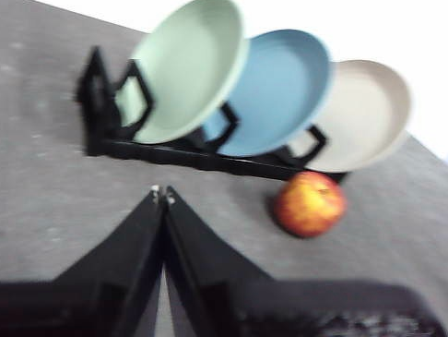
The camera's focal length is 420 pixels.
Nudging the apple so it sits nearer the image's vertical centre line means moving it which way, left or right?

left

With the gripper at the image centre, which of its sides is more likely to bump the apple, left or right?

right

